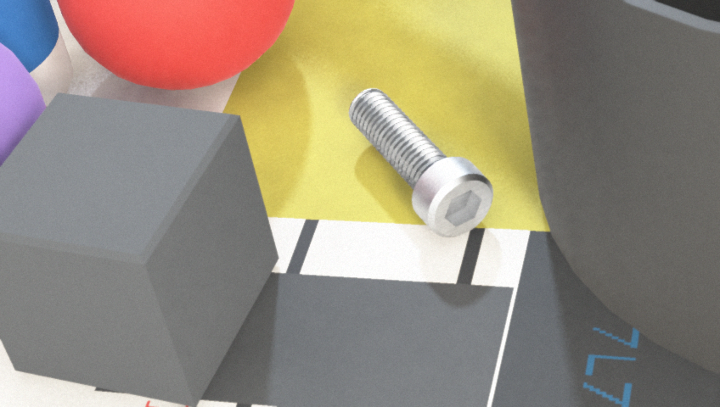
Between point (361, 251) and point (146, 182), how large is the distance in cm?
6.7

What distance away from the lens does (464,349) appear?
351mm

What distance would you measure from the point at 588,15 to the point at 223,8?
0.451 feet

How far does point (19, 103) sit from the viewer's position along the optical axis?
0.37 meters

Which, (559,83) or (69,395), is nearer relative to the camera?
(559,83)

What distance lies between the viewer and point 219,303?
0.35m

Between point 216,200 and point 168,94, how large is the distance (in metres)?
0.10

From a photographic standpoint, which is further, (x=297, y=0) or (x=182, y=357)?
(x=297, y=0)

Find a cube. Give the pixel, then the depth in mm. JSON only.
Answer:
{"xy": [130, 246], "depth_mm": 321}

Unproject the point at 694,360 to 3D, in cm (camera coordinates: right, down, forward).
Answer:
(7.4, 3.5, 33.6)

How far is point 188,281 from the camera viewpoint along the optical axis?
0.34m

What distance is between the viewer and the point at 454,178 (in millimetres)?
366

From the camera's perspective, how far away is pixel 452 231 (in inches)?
14.75

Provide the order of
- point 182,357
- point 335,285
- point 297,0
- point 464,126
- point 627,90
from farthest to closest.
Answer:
point 297,0 > point 464,126 > point 335,285 > point 182,357 > point 627,90

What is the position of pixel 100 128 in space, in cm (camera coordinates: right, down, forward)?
(-6.0, -1.7, 35.2)

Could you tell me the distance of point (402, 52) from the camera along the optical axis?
0.44m

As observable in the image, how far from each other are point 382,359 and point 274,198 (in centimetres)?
6.6

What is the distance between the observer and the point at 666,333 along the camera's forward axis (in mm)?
338
